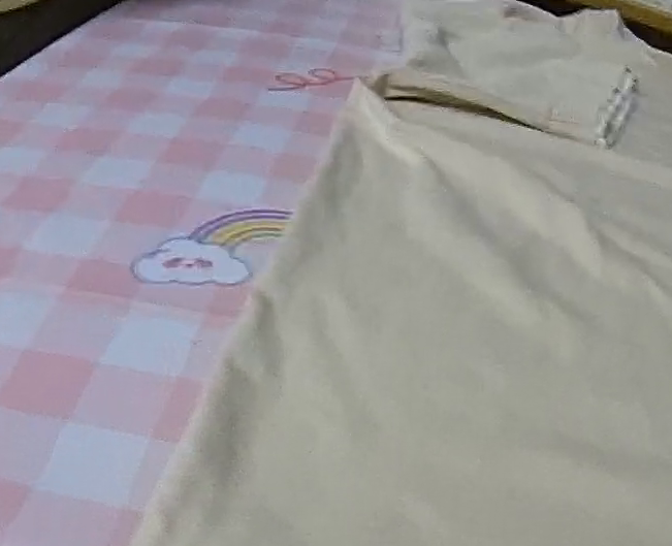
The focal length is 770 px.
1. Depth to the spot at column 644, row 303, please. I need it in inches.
~11.6 in.
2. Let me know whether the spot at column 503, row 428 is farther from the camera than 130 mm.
Yes.
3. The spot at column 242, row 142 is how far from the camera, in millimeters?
~361 mm.
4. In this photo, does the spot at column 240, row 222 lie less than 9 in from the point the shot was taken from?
No.
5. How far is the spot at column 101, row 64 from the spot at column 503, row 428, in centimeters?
~32.8 cm.
